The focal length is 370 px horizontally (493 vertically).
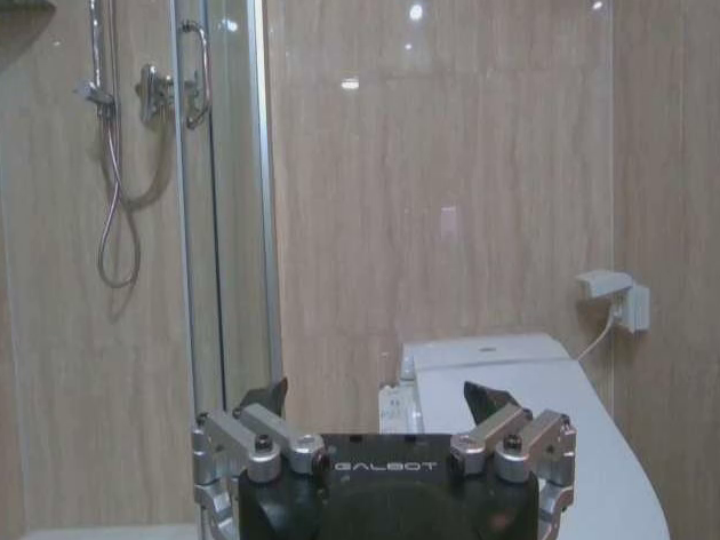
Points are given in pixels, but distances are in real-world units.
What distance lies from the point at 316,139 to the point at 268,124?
140mm

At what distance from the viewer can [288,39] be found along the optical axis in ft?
3.62

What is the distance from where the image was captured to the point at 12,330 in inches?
44.22

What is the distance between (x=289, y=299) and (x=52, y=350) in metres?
0.72

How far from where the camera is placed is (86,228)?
111.9 centimetres

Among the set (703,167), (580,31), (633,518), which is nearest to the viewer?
(633,518)

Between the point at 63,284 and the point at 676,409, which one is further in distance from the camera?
the point at 63,284

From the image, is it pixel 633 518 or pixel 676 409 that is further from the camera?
pixel 676 409

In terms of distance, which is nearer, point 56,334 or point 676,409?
point 676,409

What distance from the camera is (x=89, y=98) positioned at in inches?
40.59

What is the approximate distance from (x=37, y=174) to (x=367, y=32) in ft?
3.40

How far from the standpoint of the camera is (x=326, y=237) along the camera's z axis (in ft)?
3.64

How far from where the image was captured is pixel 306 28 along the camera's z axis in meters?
1.10

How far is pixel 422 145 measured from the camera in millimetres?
1097

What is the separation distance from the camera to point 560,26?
3.537 feet

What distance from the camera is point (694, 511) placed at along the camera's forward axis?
0.84 metres

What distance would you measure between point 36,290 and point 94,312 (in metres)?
0.18

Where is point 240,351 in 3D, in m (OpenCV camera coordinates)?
(-0.284, 0.146, 0.887)

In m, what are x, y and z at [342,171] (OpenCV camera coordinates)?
(-0.052, -0.219, 1.106)

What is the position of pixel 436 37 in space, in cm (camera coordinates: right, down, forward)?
(22.2, -50.9, 108.9)

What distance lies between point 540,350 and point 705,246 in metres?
0.38

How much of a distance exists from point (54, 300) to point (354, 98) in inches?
39.59

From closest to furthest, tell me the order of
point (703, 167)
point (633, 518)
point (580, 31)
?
point (633, 518)
point (703, 167)
point (580, 31)
